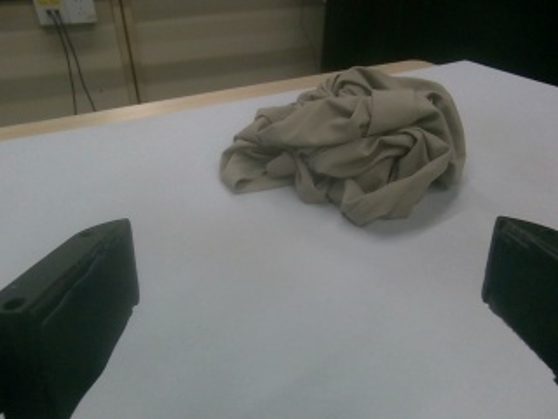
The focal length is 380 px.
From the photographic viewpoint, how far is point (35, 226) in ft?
0.867

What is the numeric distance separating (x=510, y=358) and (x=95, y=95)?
1.535 m

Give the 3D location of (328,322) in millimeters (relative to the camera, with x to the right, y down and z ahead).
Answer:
(27, 61, 206)

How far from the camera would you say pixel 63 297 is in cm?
6.2

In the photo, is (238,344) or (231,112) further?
(231,112)

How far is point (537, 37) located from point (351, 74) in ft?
2.628

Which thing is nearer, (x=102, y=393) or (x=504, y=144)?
(x=102, y=393)

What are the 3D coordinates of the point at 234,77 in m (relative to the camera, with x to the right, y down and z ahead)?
(-0.201, -0.594, 1.703)

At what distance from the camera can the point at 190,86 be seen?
5.288 feet

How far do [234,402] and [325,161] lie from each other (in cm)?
17.5

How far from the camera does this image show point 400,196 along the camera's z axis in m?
0.266

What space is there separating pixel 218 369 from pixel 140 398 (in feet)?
0.121

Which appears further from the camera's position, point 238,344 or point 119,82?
point 119,82

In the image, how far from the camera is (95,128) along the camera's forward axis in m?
0.398

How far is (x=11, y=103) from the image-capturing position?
1.257 m

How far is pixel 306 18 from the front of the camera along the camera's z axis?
1.741m

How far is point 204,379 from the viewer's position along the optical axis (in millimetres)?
176

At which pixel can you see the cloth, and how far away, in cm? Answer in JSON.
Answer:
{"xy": [356, 144], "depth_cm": 27.7}
